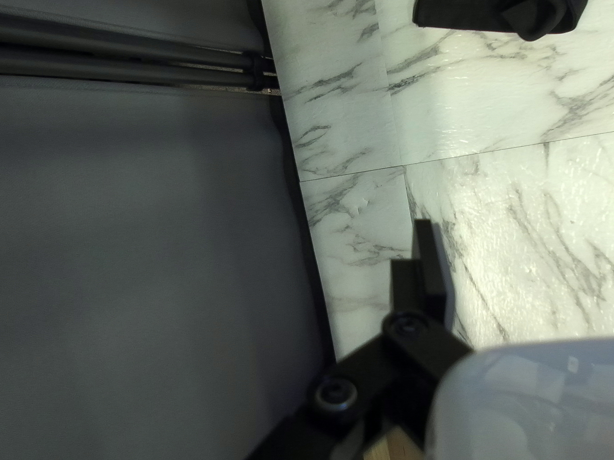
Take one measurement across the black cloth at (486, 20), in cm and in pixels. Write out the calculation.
True span ≈ 18.2 cm
Edges: (413, 20), (578, 20)
Span in the image = 578 − 413 = 165 px
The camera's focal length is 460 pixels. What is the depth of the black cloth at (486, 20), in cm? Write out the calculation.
Distance from the camera = focal length × true span / span in the image = 460 × 18.2 / 165 = 50.7 cm
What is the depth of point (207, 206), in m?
0.528
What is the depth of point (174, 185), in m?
0.488
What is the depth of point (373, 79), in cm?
58.9
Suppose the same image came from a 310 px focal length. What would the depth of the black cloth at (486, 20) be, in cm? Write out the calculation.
Distance from the camera = focal length × true span / span in the image = 310 × 18.2 / 165 = 34.2 cm
